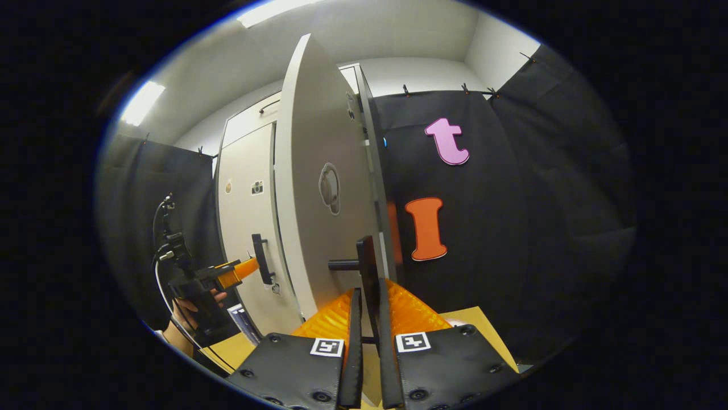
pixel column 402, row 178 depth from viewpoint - 76.2 cm.
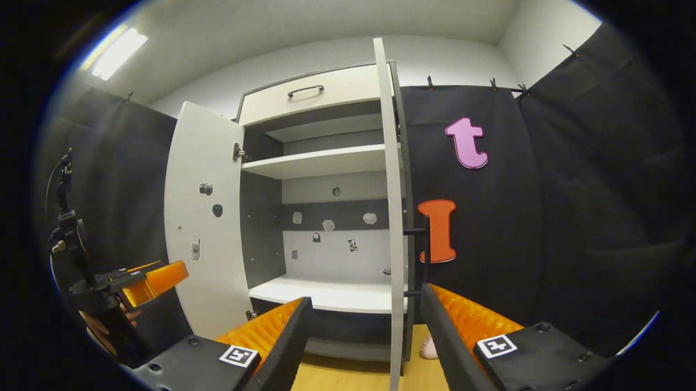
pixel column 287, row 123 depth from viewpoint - 66.3 cm.
